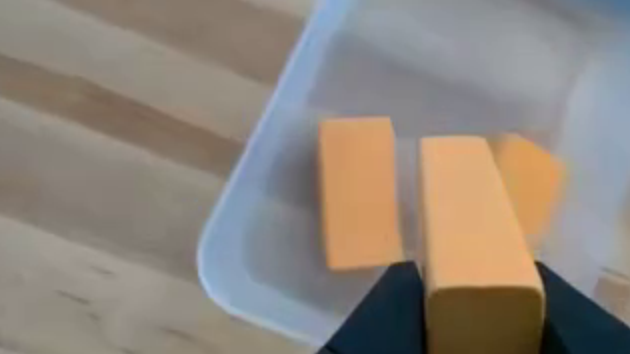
what is distance of the point at x=241, y=225 to the camera

10.9 inches

Say the depth of the point at x=571, y=227.

11.2 inches

What's the distance from my viewpoint to the point at x=371, y=121?

10.5 inches

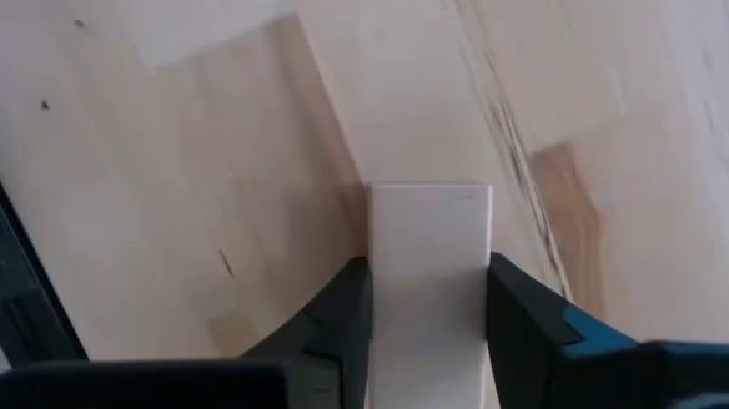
what is distance of the point at x=41, y=114 to the camera

4.2 inches

Say the depth of the point at x=6, y=139.

4.2 inches

What's the distance from my viewpoint to the point at x=337, y=304?

3.0 inches

